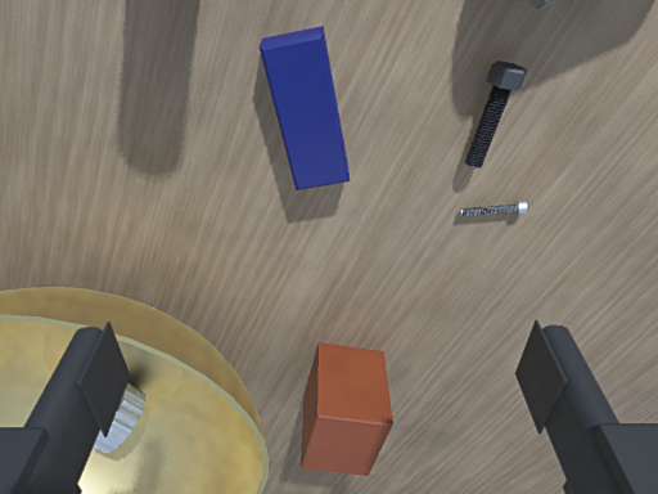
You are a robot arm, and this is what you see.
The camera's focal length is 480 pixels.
[request] how far away is point (410, 21) from the bowl at (177, 408)
A rough figure will do.
[reply] 26 cm
[request] What's the z-distance of the bowl at (177, 408) from the camera? A rough figure will do.
[reply] 31 cm
[request] Which is further off, the block at (306, 107) or point (291, 400)?
[reply] point (291, 400)
[request] If you stretched a string from the bolt at (494, 107) straight to the block at (306, 107), how long would it be? A rough figure will do.
[reply] 7 cm
[request] Say whether point (410, 21) is located less than 12 cm from the camera that shot this.
[reply] no
[request] Distance between point (243, 100) and point (167, 353) please
A rough figure will do.
[reply] 11 cm
[request] Could you estimate how far the bolt at (494, 107) is from the camera? A rough figure will do.
[reply] 19 cm
[request] how far between point (437, 94) and point (88, 479)
A rough figure will do.
[reply] 31 cm
